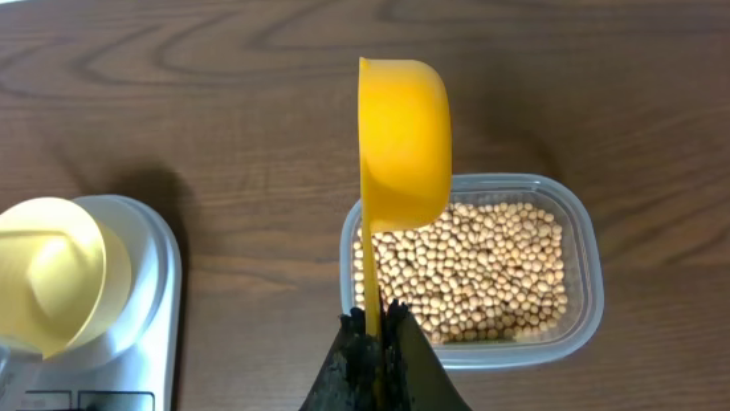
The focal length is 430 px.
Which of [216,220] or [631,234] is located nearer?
[631,234]

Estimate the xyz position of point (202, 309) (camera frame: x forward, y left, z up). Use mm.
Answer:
(366, 138, -88)

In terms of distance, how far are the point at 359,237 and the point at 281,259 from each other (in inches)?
4.16

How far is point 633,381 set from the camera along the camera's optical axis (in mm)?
304

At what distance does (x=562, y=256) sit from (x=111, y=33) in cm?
49.5

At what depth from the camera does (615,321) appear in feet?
1.034

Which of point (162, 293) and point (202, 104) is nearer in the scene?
point (162, 293)

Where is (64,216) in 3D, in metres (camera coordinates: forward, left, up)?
(0.324, 0.228, -0.008)

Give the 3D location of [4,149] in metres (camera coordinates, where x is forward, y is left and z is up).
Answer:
(0.444, 0.376, 0.059)

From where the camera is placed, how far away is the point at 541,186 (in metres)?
0.279

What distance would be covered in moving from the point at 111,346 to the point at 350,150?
0.810 ft

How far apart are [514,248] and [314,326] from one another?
0.167 meters

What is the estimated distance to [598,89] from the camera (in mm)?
364

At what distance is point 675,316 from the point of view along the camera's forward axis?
0.310 m

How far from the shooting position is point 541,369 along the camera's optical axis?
0.315m

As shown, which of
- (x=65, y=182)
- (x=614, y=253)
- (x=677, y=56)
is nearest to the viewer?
(x=614, y=253)

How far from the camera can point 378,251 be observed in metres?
0.286

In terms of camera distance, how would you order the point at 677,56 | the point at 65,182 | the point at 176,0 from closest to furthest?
the point at 677,56 < the point at 65,182 < the point at 176,0

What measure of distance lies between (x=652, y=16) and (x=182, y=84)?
1.468ft

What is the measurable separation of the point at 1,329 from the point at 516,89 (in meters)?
0.450

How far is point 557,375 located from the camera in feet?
1.025

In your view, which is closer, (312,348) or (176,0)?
(312,348)

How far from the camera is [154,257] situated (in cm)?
34.5
